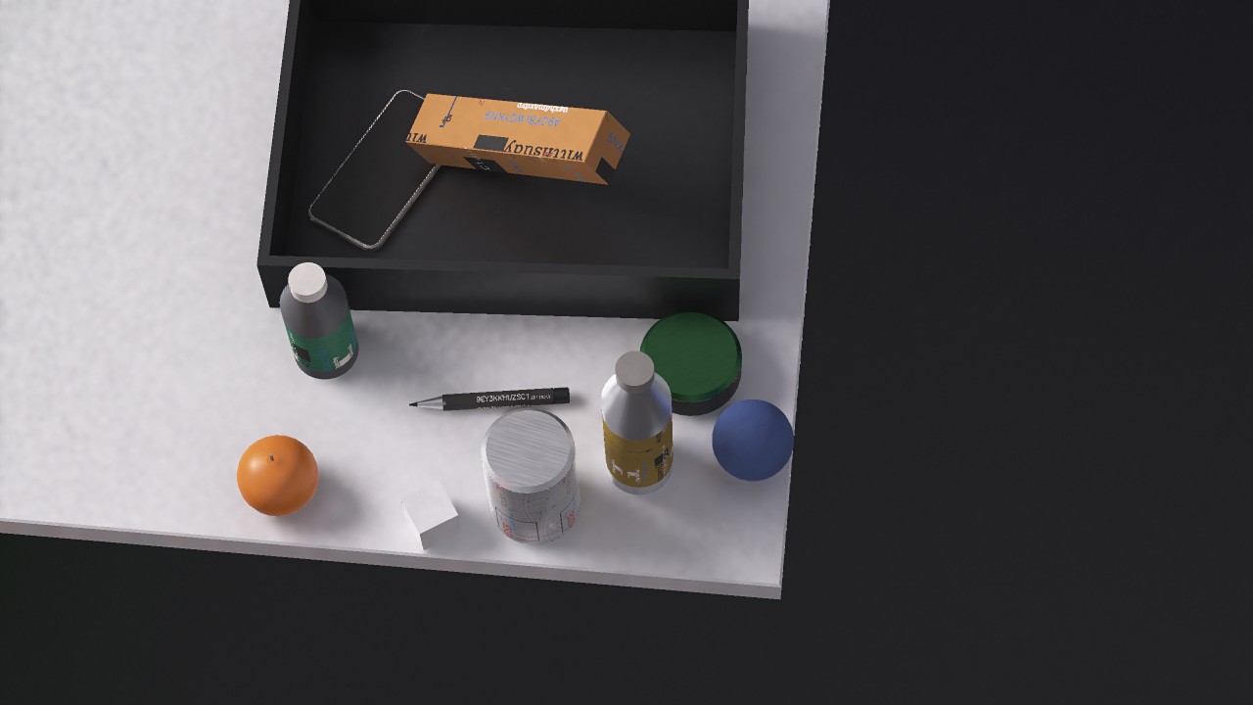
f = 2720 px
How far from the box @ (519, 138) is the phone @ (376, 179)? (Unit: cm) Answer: The estimated distance from the box @ (519, 138) to the phone @ (376, 179) is 16 centimetres.
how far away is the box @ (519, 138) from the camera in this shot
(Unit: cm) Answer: In camera coordinates, the box @ (519, 138) has a depth of 226 centimetres.
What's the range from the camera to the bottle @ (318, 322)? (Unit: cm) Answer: In this image, the depth of the bottle @ (318, 322) is roughly 220 centimetres.
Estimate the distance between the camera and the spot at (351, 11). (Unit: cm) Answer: The distance between the lens and the spot at (351, 11) is 243 centimetres.
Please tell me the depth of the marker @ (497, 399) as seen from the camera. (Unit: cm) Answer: In this image, the depth of the marker @ (497, 399) is roughly 226 centimetres.
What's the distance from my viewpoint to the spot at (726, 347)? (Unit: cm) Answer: The estimated depth of the spot at (726, 347) from the camera is 225 centimetres.
